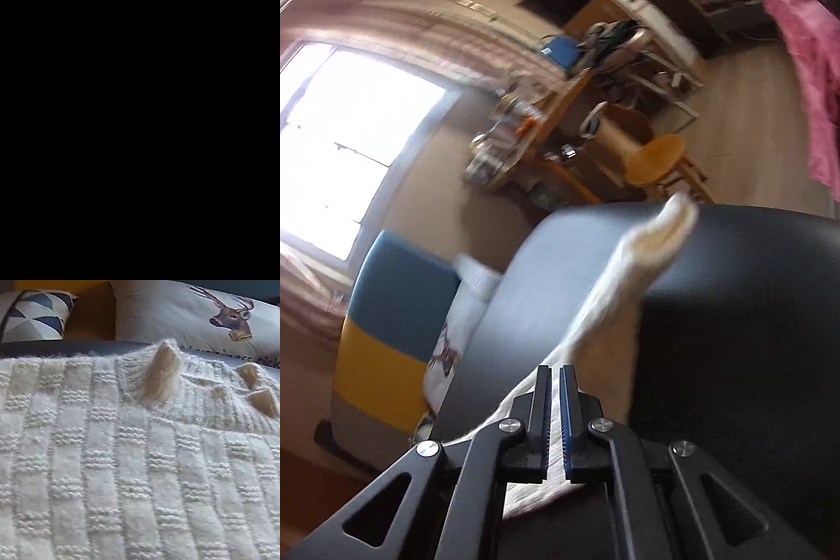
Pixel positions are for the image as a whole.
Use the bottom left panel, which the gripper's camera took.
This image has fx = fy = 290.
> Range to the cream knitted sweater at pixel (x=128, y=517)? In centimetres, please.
13.8
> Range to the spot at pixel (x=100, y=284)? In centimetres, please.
70.1
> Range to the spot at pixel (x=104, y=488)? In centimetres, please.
14.9
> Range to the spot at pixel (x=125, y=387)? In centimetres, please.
21.1
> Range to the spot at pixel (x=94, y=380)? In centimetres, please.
21.2
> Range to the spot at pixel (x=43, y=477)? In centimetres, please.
14.9
